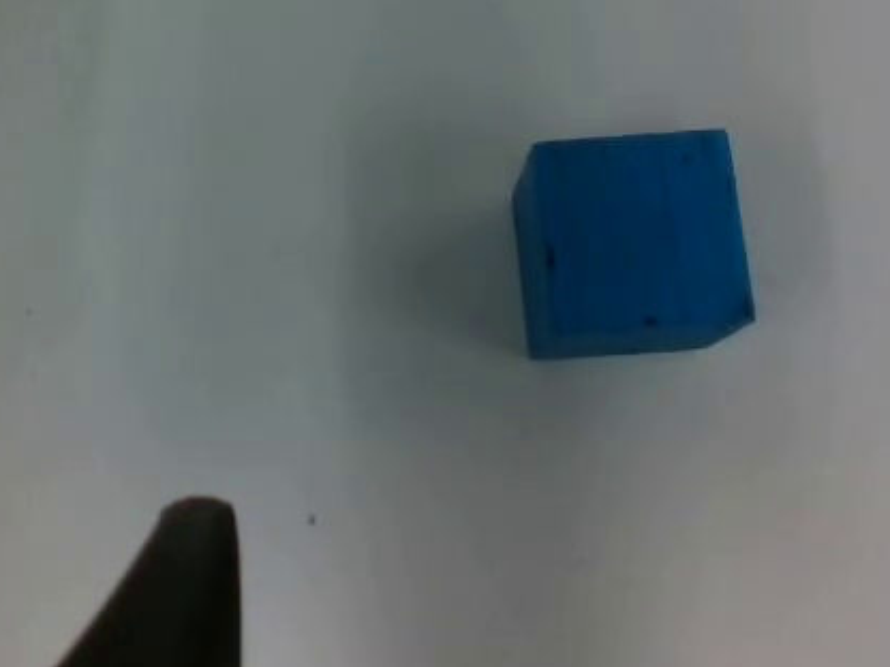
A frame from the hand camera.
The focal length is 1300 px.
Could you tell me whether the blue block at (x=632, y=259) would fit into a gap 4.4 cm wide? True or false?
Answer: False
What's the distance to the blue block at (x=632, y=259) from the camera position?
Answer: Approximately 31.8 cm
